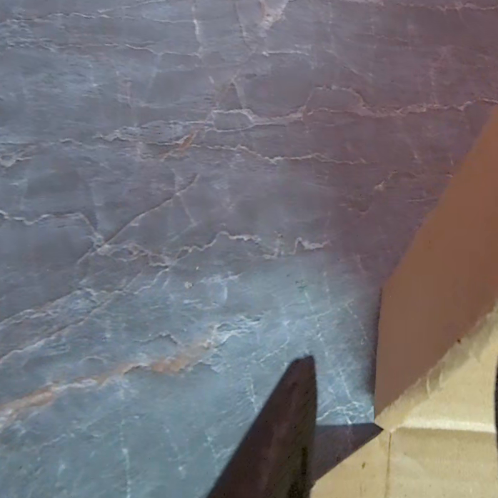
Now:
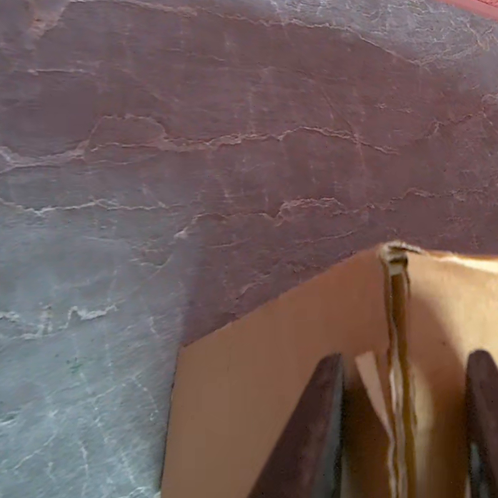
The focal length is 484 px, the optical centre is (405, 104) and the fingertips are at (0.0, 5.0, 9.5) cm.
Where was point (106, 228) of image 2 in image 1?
[320, 176]
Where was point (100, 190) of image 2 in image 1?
[315, 146]
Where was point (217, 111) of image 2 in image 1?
[404, 83]
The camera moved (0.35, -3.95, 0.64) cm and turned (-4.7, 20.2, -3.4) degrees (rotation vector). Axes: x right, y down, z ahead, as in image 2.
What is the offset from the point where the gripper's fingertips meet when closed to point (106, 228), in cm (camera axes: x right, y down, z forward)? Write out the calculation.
Same point in image 1: (320, 176)
Lens distortion: small
Corrected for the turn = (320, 176) rotated by (4.7, -20.2, 3.4) degrees = (122, 131)
Parallax in y = 131 - 228 = -97 px
Pixels from centre = 131 - 104 = 27 px
Depth = (focal length × move down - pixels from centre × move ahead) / parallax = (484 × (-3.95) - 27 × 0.64) / (-97) = (-1911.8 - 17.28) / (-97) = -1929.08 / (-97) = 19.9 cm
Right of the camera ≈ -12.4 cm
Down from the camera ≈ 4.8 cm
From the fingertips = (right, down, depth) - fingertips = (-12.4, 4.8, 19.9) - (0.0, 5.0, 9.5) = (-12.4, -0.2, 10.4) cm
Between the fingers? no
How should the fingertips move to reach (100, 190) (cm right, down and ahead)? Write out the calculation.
Same point in image 1: (315, 146)
Lens distortion: small
Corrected for the turn = (315, 146) rotated by (4.7, -20.2, 3.4) degrees = (116, 97)
Parallax in y = 97 - 190 = -93 px
Pixels from centre = 97 - 104 = -7 px
Depth = (focal length × move down - pixels from centre × move ahead) / parallax = (484 × (-3.95) - (-7) × 0.64) / (-93) = (-1911.8 - (-4.48)) / (-93) = -1907.32 / (-93) = 20.5 cm
Right of the camera ≈ -13.0 cm
Down from the camera ≈ 3.4 cm
From the fingertips = (right, down, depth) - fingertips = (-13.0, 3.4, 20.5) - (0.0, 5.0, 9.5) = (-13.0, -1.6, 11.0) cm
Between the fingers? no
